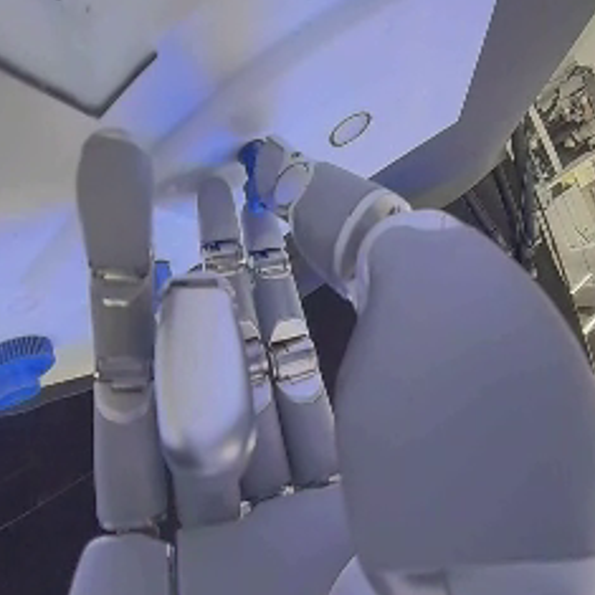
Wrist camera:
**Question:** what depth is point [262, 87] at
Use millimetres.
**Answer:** 103

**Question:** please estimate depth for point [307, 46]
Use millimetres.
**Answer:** 96

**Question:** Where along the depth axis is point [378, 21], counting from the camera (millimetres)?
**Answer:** 99

